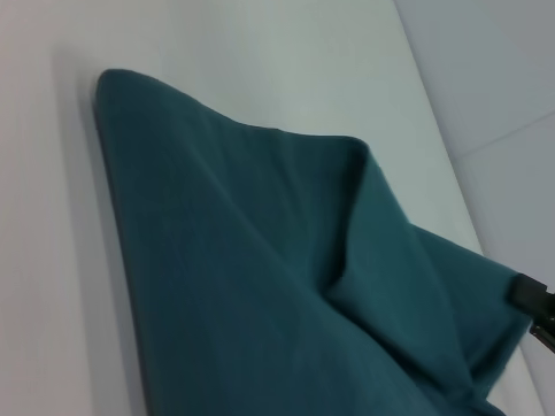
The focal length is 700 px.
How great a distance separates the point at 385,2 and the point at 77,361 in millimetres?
888

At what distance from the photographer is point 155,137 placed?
311 millimetres

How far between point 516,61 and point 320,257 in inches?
26.21

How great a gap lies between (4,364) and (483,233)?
768mm

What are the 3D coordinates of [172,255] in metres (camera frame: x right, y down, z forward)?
(-0.043, 0.020, 0.289)

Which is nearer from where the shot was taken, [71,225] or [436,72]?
[71,225]

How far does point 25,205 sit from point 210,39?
235mm

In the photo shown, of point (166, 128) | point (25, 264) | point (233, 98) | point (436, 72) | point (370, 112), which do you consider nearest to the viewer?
point (25, 264)

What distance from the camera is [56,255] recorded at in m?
0.265

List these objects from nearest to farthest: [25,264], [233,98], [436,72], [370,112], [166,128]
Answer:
[25,264] < [166,128] < [233,98] < [370,112] < [436,72]

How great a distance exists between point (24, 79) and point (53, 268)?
84mm

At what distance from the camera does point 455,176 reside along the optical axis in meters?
0.954

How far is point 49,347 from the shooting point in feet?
0.804

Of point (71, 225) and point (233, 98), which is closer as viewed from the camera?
point (71, 225)

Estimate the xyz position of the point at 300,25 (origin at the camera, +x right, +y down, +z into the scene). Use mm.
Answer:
(21, -168, 641)

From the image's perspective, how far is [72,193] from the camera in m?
0.287

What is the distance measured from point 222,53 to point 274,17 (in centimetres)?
13.7

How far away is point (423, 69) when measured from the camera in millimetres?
1033

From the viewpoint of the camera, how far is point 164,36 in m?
0.410

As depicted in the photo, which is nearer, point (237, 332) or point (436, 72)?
point (237, 332)

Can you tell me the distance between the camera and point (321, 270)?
397 mm

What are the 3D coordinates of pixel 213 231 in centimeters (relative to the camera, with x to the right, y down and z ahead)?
(-2.7, 1.0, 29.6)

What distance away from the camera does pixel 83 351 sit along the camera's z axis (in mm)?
256
